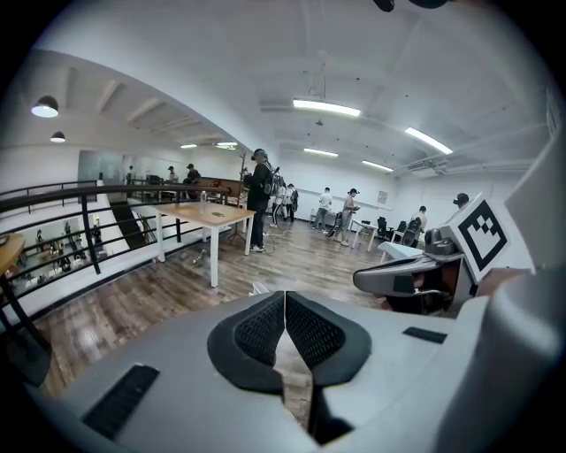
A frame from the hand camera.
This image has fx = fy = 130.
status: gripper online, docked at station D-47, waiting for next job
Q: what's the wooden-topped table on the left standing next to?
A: a black railing
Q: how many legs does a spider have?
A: A spider has eight legs.
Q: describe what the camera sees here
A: A fisheye view past a gripper's dark jaws into a bright, wood-floored loft workspace with several people, tables and a black railing.
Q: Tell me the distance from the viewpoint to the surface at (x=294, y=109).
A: 2.87 m
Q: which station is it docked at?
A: D-47
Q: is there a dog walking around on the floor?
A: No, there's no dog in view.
